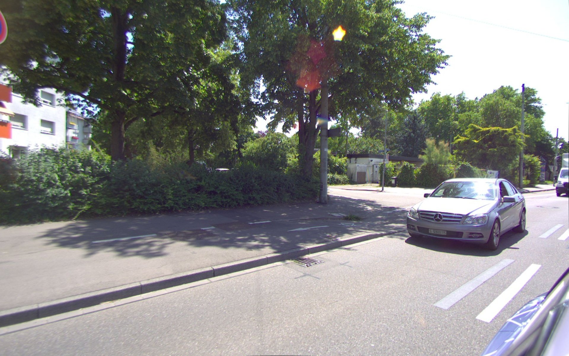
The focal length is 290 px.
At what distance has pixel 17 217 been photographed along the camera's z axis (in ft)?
22.5

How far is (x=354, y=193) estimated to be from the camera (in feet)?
64.9

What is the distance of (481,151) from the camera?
29848 millimetres

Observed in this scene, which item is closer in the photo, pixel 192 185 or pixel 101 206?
pixel 101 206

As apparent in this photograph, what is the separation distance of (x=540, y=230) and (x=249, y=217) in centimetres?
785

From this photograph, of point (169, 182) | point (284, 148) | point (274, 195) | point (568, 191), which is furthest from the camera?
point (284, 148)

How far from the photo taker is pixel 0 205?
6.95m

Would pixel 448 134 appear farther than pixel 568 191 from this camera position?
Yes

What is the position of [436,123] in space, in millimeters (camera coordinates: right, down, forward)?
(39047, -12341, 73545)

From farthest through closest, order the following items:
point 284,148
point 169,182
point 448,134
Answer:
point 448,134, point 284,148, point 169,182

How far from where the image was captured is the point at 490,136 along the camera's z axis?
29720 millimetres

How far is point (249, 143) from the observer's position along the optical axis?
45.8 meters

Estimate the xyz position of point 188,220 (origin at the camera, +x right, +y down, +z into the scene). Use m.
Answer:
(-2.45, 1.17, 7.83)

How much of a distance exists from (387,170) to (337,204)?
61.0ft

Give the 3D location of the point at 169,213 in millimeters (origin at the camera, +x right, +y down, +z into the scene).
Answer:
(-3273, 1109, 8679)

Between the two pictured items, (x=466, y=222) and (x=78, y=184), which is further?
(x=78, y=184)

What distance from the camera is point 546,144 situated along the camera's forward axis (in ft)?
250

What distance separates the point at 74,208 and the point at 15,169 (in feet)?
4.76

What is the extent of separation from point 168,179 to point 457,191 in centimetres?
856

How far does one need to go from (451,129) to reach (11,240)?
8112 cm

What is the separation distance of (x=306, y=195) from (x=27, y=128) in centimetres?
2767

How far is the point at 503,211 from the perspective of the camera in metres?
6.38

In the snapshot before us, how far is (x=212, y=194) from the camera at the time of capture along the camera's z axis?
32.6 feet
